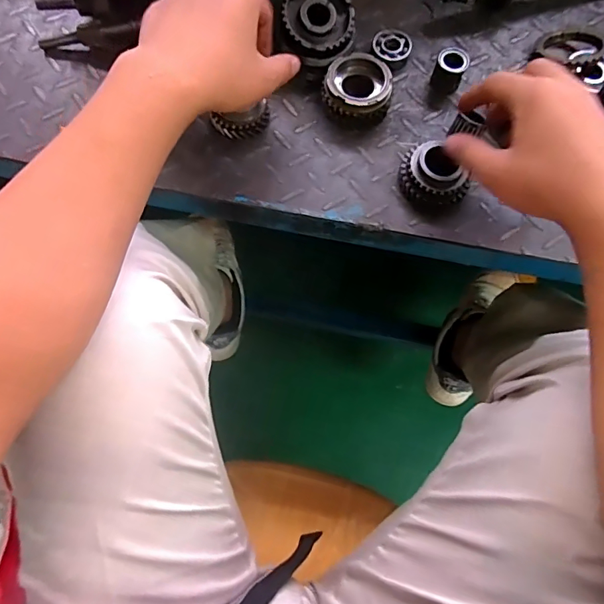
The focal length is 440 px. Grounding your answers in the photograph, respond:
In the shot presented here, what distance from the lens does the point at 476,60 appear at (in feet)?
1.503

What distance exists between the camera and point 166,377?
0.317 metres

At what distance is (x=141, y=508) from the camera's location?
12.36 inches

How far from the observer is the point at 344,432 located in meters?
1.019

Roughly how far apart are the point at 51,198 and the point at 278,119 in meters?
0.238

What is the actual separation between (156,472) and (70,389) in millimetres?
92

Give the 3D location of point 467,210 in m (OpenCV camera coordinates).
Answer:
(0.151, -0.084, 0.402)

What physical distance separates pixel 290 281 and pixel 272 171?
572 millimetres

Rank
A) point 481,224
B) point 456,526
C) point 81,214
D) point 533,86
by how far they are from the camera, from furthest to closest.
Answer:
1. point 481,224
2. point 456,526
3. point 533,86
4. point 81,214

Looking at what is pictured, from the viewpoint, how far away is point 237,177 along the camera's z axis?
0.410 m

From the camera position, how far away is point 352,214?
39.8 cm

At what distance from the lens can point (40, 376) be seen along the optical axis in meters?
0.252

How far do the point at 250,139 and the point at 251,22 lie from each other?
11.5 centimetres

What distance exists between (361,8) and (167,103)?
1.035 feet

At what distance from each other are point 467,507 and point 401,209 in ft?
0.824

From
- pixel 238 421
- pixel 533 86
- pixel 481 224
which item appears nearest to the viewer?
pixel 533 86

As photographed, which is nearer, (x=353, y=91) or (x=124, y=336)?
(x=124, y=336)

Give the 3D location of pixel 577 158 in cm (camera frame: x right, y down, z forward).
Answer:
(16.6, -8.6, 26.5)

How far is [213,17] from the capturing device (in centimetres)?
29.7

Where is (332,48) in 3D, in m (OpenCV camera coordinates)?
(0.029, -0.240, 0.418)

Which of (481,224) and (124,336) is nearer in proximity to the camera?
(124,336)

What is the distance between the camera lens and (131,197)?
27.9 centimetres

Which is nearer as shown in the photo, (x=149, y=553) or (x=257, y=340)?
(x=149, y=553)
